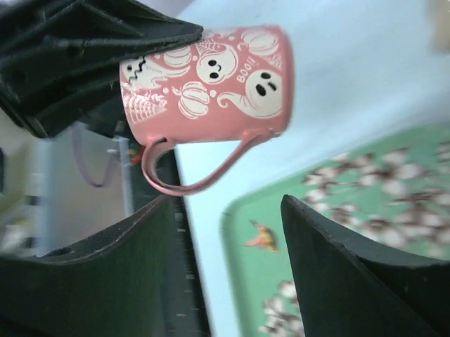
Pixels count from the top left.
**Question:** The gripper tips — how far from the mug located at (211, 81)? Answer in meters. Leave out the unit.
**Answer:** 0.081

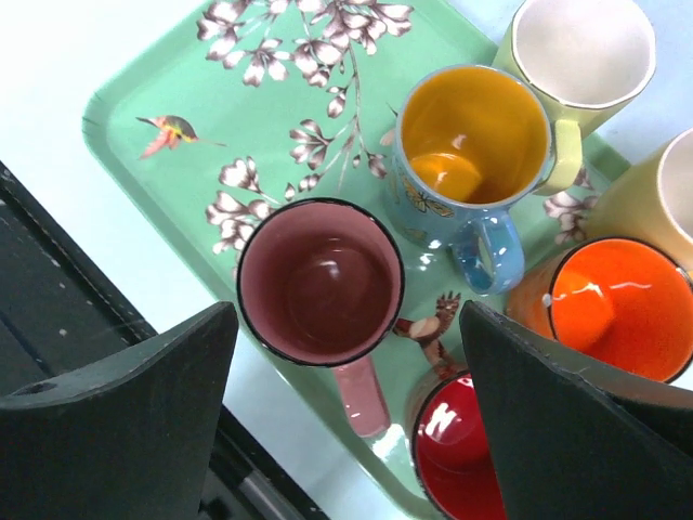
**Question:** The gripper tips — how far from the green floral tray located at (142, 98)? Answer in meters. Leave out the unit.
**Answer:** 0.329

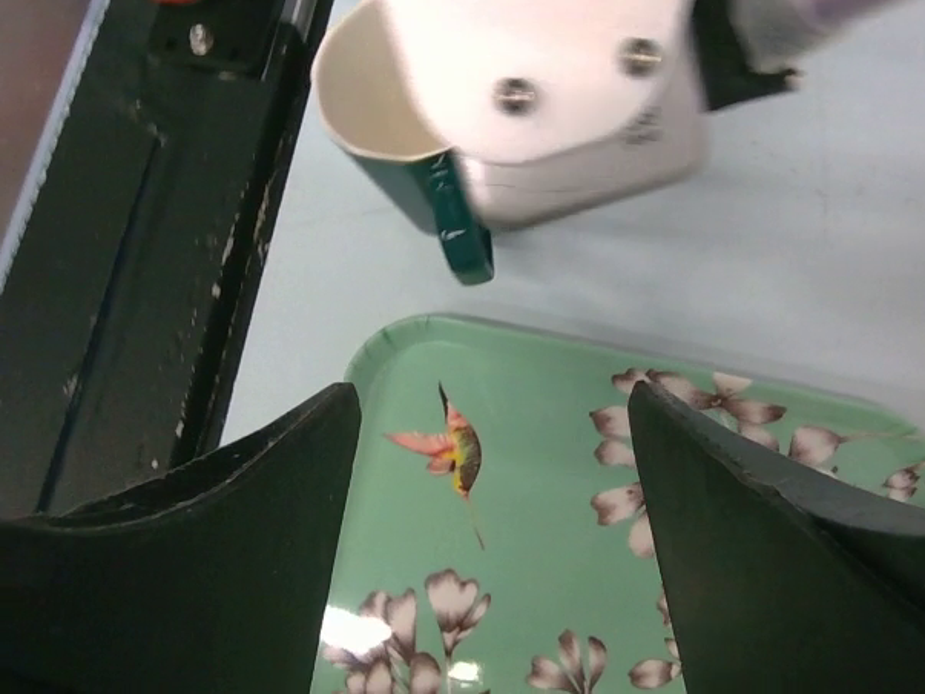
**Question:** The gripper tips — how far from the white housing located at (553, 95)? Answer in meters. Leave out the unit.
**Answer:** 0.079

